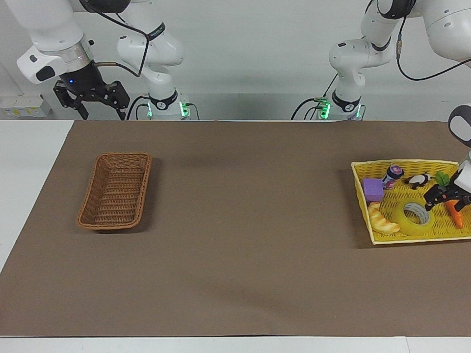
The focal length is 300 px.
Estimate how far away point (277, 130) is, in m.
1.22
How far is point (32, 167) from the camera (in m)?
1.09
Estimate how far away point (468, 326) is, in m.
0.80
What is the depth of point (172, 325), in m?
0.79
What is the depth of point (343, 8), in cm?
149.4
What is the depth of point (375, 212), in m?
0.95
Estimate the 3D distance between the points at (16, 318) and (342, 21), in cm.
177.4
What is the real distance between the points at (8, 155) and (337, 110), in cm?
132.6
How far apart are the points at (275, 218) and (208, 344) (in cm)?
40.9
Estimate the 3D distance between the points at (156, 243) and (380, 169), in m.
0.79
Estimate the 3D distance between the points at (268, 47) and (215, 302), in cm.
136.8
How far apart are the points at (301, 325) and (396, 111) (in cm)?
174.4
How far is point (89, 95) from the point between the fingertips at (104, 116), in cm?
8.2
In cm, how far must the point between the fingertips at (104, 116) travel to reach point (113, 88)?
12.0
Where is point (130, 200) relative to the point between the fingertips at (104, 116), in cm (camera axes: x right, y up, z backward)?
-4.1, -22.6, -26.3
